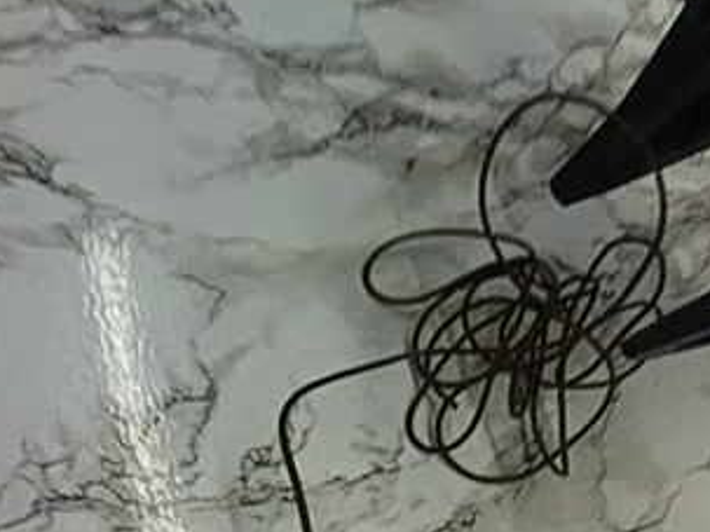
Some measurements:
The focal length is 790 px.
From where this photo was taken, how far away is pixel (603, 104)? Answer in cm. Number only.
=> 32.1
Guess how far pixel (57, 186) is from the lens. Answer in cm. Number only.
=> 21.9
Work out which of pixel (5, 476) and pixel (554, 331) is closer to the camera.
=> pixel (5, 476)
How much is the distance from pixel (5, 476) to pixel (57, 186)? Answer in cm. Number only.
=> 8.4
